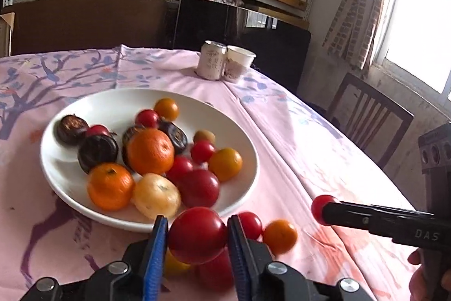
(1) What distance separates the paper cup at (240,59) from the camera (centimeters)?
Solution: 55.0 cm
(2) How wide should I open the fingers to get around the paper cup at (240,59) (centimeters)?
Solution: 6.1 cm
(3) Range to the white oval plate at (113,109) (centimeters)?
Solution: 33.5 cm
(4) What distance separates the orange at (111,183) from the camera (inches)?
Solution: 7.8 in
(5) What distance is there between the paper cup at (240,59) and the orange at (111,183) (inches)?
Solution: 18.9 in
